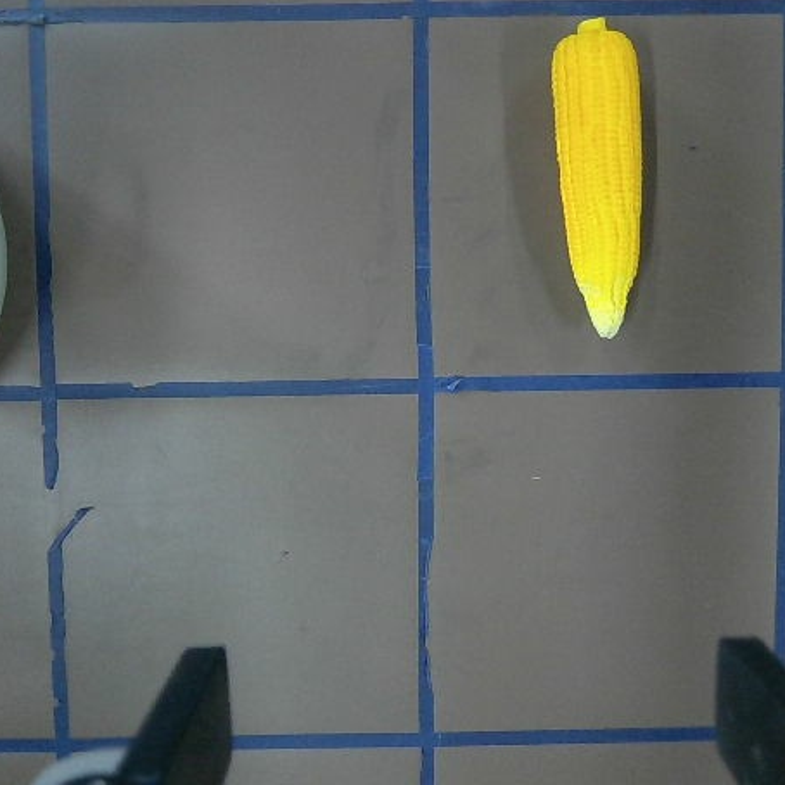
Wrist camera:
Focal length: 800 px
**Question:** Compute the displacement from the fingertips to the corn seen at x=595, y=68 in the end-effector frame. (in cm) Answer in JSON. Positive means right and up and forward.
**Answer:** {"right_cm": 9.5, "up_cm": 20.3, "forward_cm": 33.4}

